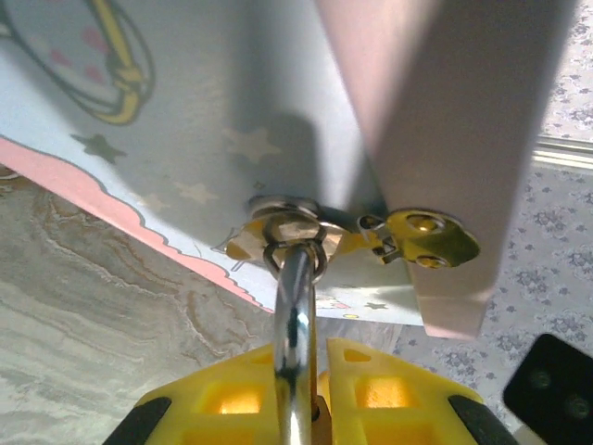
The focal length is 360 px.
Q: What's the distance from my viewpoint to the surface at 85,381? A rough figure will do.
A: Depth: 13 centimetres.
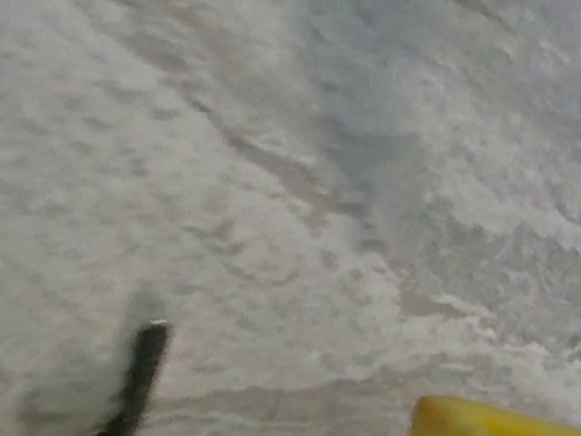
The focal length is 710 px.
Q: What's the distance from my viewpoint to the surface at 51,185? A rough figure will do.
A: Depth: 9 centimetres.
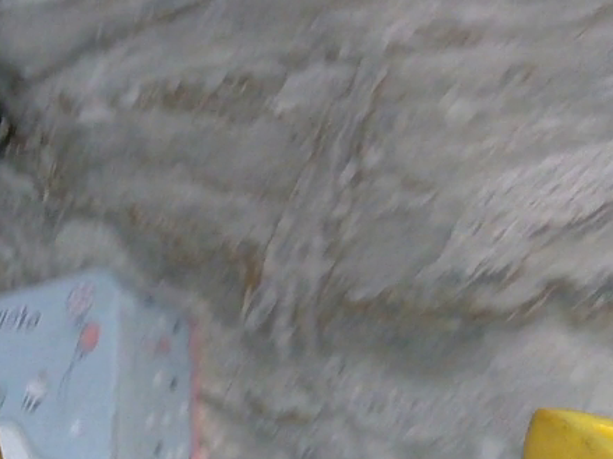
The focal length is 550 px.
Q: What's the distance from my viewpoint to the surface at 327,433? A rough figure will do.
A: Depth: 26 centimetres.
